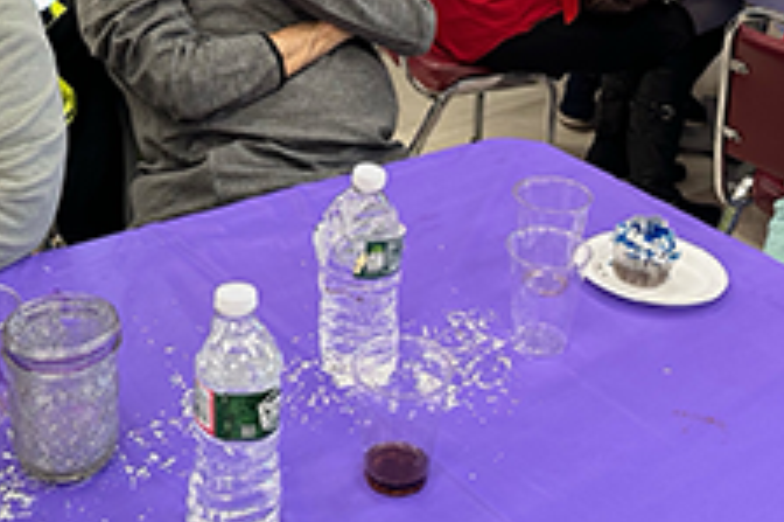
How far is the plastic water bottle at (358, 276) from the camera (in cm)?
115.9
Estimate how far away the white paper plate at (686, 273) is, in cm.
130.4
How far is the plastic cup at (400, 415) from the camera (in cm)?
105.4
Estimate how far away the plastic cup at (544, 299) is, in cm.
119.1
